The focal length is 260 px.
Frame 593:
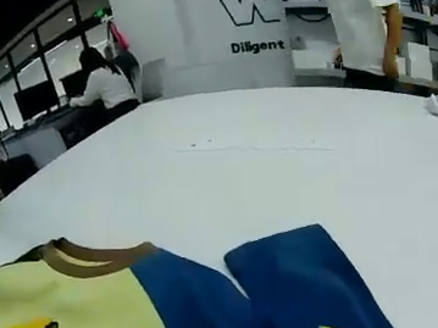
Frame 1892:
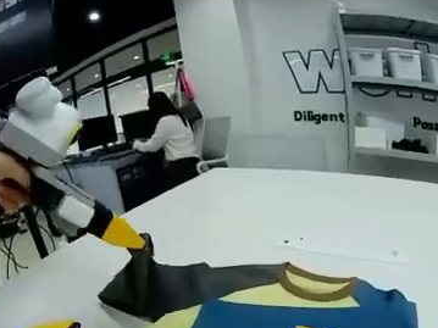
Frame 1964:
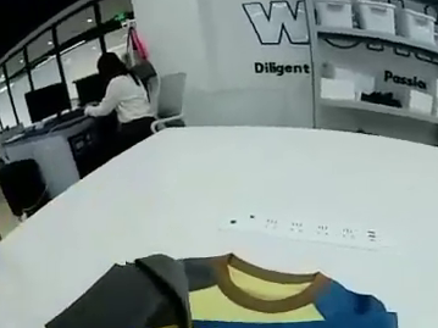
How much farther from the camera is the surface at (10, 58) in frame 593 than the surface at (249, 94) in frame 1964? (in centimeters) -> 247.9 centimetres.
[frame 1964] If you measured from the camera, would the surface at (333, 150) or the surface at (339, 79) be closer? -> The surface at (333, 150).
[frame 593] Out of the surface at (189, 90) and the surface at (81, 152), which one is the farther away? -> The surface at (189, 90).
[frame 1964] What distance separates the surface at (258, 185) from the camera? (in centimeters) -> Roughly 52.1 centimetres.
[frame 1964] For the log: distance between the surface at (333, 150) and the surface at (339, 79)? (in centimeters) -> Roughly 132.0 centimetres.
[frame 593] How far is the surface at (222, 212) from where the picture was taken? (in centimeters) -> Roughly 30.0 centimetres.
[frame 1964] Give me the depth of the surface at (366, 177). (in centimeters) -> Roughly 52.0 centimetres.
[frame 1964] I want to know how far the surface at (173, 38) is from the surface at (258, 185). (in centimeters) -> Roughly 220.2 centimetres.
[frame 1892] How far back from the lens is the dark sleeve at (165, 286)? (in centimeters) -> Roughly 36.2 centimetres.
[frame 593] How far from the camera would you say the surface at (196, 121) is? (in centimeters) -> Roughly 68.1 centimetres.
